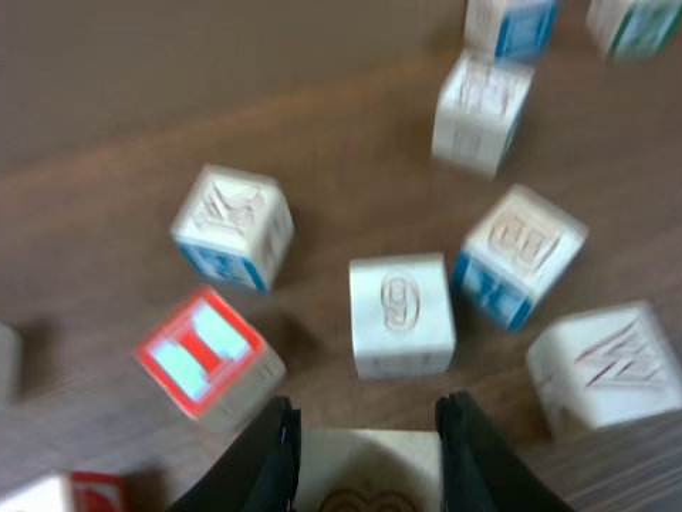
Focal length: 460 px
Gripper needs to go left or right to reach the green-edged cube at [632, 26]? right
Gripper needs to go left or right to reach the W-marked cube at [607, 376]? right
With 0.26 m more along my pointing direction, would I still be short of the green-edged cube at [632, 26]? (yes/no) no
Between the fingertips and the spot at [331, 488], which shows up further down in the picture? the spot at [331, 488]
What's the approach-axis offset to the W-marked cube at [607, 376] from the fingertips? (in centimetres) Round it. about 3 cm
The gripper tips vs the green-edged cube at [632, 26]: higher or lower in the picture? lower
